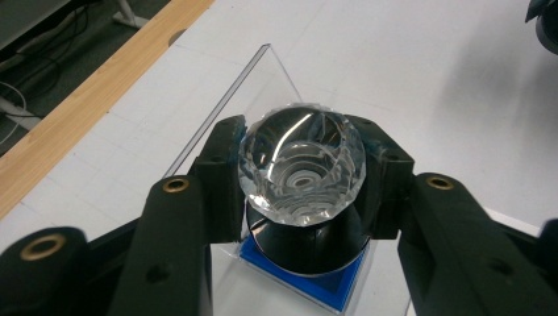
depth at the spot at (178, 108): 31 centimetres
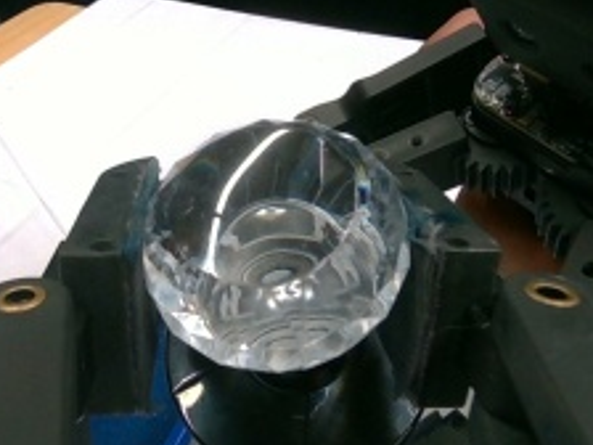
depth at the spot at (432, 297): 9 centimetres
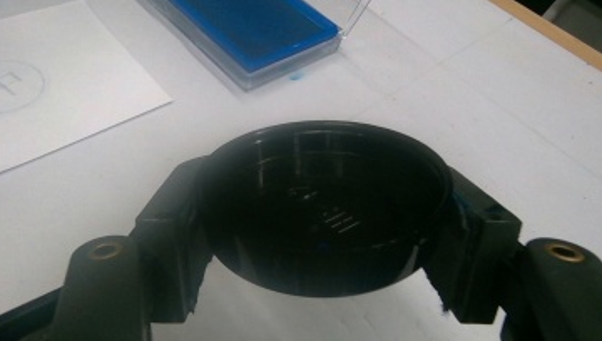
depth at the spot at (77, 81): 19 centimetres
